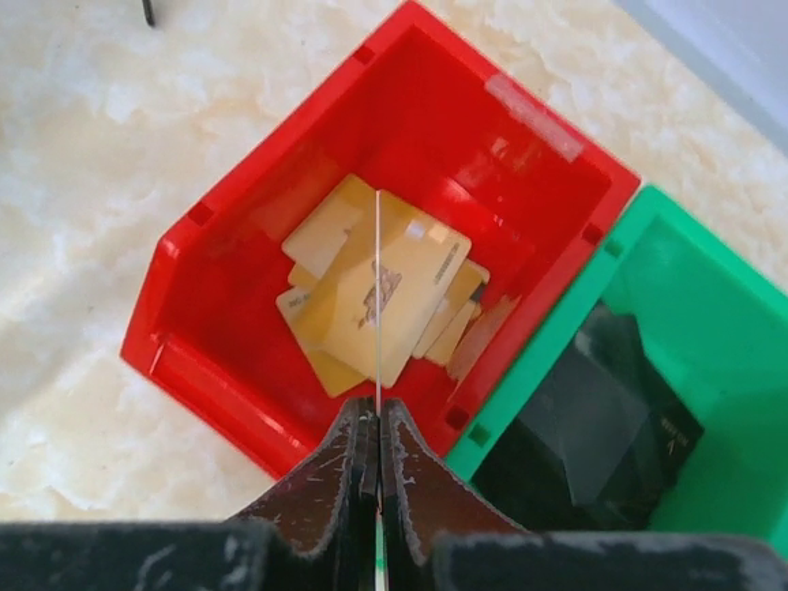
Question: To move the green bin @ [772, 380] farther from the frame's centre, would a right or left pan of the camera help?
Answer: left

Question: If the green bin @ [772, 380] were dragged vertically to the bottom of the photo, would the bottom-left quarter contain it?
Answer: no

